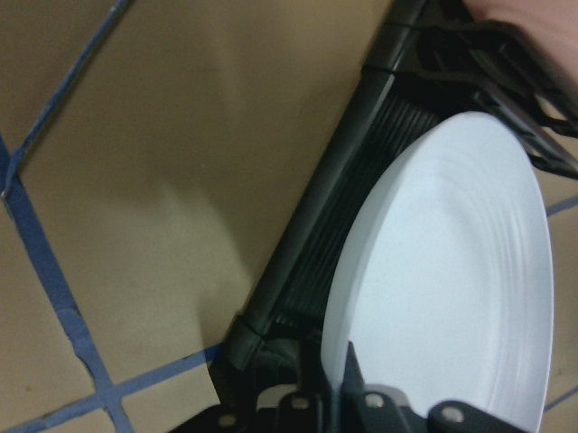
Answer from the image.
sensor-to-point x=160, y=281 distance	8.5 inches
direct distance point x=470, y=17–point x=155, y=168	6.7 inches
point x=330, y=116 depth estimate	9.0 inches
